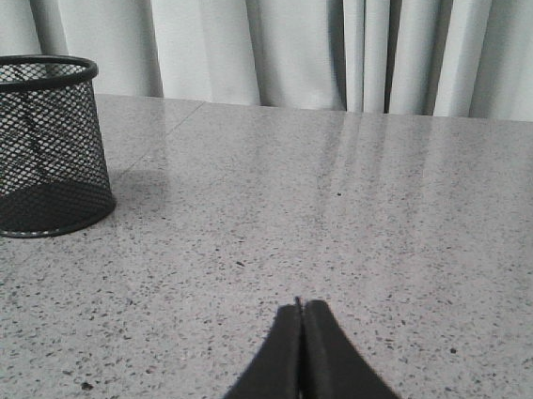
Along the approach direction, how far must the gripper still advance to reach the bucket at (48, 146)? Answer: It's 17.0 cm.
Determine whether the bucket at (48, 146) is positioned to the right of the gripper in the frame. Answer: no
